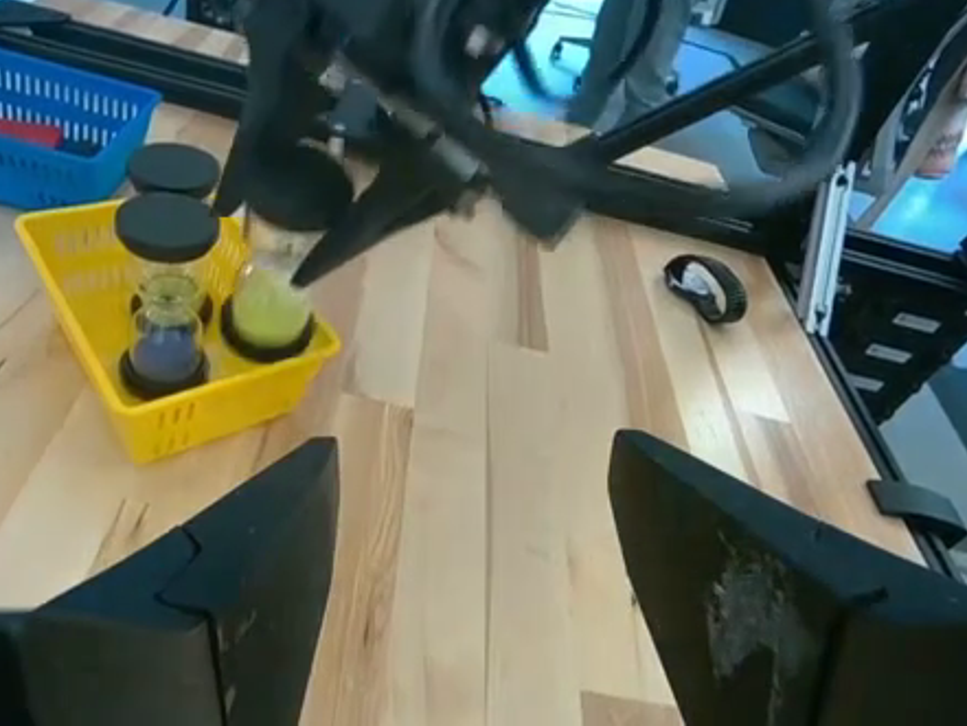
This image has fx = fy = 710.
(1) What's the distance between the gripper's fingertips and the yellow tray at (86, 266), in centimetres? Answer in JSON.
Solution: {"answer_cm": 35.2}
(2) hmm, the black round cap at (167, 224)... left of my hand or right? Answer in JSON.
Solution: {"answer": "left"}
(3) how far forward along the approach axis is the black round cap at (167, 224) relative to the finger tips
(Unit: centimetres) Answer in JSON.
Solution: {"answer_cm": 22.3}
